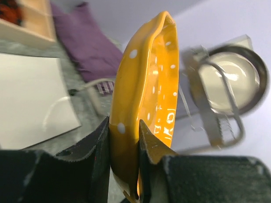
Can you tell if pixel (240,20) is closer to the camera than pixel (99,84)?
Nope.
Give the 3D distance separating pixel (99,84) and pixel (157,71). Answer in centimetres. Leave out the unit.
44.2
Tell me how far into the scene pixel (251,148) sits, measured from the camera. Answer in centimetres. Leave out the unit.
72.8
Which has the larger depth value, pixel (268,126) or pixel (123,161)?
pixel (268,126)
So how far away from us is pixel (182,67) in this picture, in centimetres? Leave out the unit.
40.8
